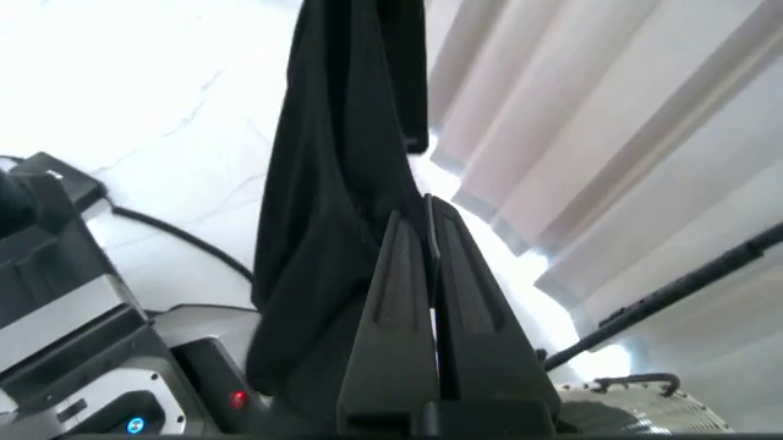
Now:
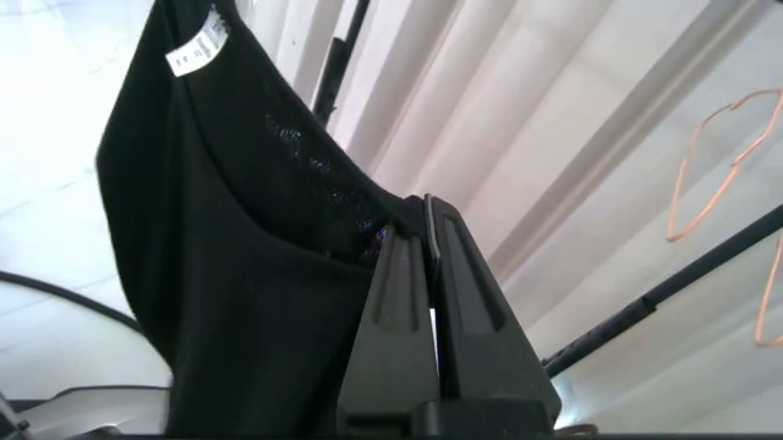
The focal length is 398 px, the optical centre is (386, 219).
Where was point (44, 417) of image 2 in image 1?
[163, 324]
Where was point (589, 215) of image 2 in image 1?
[687, 161]
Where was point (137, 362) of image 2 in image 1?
[232, 289]
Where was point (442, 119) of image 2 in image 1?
[523, 59]
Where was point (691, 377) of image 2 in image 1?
out of view
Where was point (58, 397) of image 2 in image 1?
[172, 310]
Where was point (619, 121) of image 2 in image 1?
[737, 50]
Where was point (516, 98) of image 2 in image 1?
[610, 31]
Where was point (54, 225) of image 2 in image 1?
[160, 169]
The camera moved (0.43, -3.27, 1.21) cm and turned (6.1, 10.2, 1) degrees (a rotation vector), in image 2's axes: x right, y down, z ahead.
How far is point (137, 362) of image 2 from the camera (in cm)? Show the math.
In image 1: (232, 289)
Lens distortion: small
Without the rotation = (232, 289) rotated by (-6.1, -10.2, -1) degrees = (140, 346)
Disparity in y = 346 - 362 = -16 px
Pixels from centre = 346 - 219 = 127 px
Depth = (focal length × move down - pixels from centre × move ahead) / disparity = (398 × (-3.27) - 127 × 1.21) / (-16) = (-1301.46 - 153.67) / (-16) = -1455.13 / (-16) = 90.9 cm
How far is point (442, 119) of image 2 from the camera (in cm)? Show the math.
In image 1: (523, 59)
Lens distortion: small
Without the rotation = (523, 59) rotated by (-6.1, -10.2, -1) degrees = (442, 110)
Disparity in y = 110 - 119 = -9 px, too small to triangulate
Estimated depth ≈ 128.1 cm
